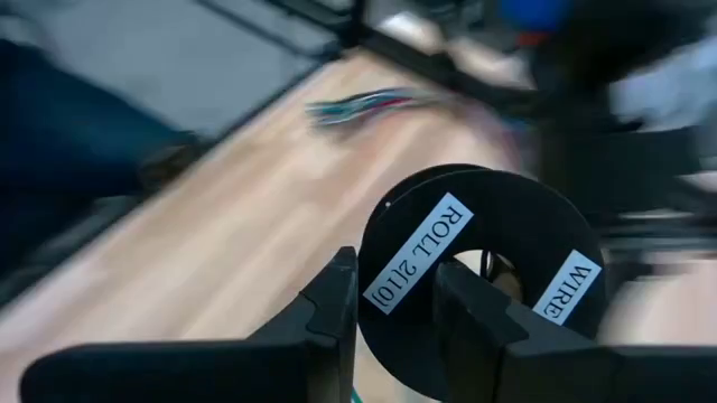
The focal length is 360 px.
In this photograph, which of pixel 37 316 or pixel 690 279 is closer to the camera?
pixel 37 316

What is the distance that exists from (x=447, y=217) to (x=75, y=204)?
32.09 inches

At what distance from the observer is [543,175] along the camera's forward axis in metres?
0.200

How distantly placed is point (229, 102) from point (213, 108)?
0.241 feet

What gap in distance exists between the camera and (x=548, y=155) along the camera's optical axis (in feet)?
0.649

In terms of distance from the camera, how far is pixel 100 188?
2.204 feet

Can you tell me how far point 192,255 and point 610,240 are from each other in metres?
0.381

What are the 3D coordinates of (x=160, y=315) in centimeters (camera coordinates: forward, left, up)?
(35.7, 19.8, -11.1)

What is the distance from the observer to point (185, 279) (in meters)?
0.381

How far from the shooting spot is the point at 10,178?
0.633 metres

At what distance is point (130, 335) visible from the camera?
1.122ft

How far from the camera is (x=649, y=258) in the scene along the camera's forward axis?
177 millimetres

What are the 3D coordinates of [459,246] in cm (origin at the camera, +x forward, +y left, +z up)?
(10.8, -2.9, -1.3)

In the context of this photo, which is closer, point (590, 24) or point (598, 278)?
point (598, 278)

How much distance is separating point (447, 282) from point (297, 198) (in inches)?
15.56

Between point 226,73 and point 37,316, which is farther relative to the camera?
point 226,73

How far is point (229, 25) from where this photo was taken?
6.383ft
